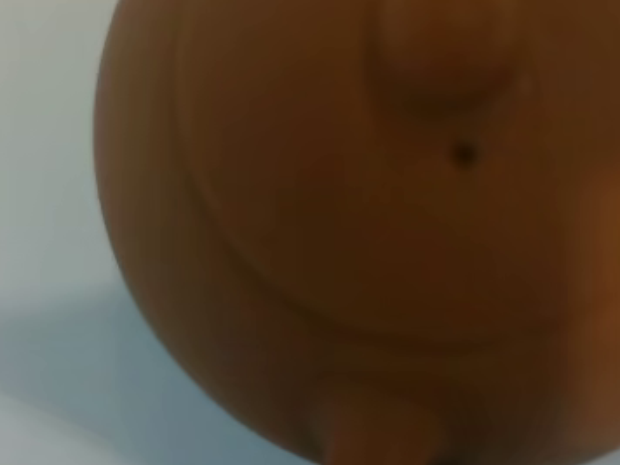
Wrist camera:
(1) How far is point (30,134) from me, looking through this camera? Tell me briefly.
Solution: From the lens, point (30,134) is about 28.0 cm away.
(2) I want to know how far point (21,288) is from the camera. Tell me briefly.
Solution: Along the camera's viewing axis, point (21,288) is 28.7 cm out.
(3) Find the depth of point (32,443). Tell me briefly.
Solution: Point (32,443) sits 28.7 cm from the camera.
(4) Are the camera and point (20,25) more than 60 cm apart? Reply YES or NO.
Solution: NO
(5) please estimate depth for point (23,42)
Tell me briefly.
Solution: The depth at point (23,42) is 28.0 cm.
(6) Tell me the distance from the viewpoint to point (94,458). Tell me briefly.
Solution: Along the camera's viewing axis, point (94,458) is 27.6 cm out.
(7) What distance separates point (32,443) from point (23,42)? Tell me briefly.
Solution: The 3D distance between point (32,443) and point (23,42) comes to 10.6 cm.
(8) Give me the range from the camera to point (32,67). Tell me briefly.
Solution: The depth at point (32,67) is 27.8 cm.
